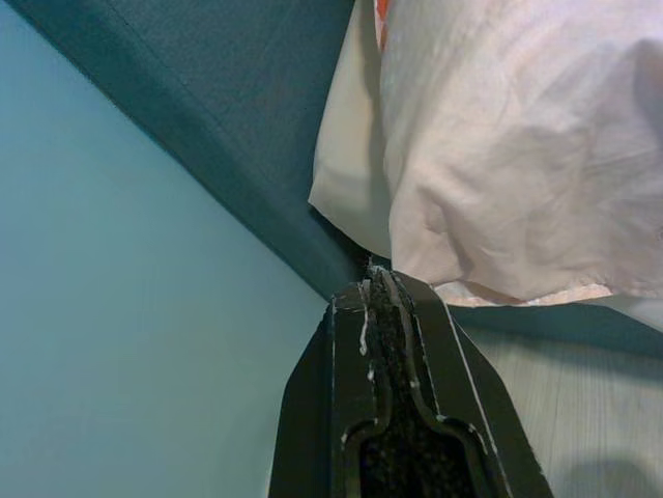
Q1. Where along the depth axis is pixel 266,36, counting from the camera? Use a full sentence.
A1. The distance between the camera and pixel 266,36 comes out to 41.0 cm.

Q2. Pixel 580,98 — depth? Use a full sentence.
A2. The range from the camera to pixel 580,98 is 20.6 cm.

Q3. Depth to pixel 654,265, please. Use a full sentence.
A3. The camera depth at pixel 654,265 is 27.5 cm.

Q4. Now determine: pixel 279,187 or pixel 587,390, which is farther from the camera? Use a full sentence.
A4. As for pixel 279,187 and pixel 587,390, the farther away is pixel 587,390.

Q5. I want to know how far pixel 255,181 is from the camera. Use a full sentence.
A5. The z-distance from the camera to pixel 255,181 is 45.3 cm.

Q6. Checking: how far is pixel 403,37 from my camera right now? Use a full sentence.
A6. Looking through the camera, pixel 403,37 is about 30.6 cm away.

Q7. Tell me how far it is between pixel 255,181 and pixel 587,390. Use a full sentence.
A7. The distance of pixel 255,181 from pixel 587,390 is about 54.5 cm.

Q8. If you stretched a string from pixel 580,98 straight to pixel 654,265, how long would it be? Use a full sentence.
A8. The Euclidean distance from pixel 580,98 to pixel 654,265 measures 14.3 cm.

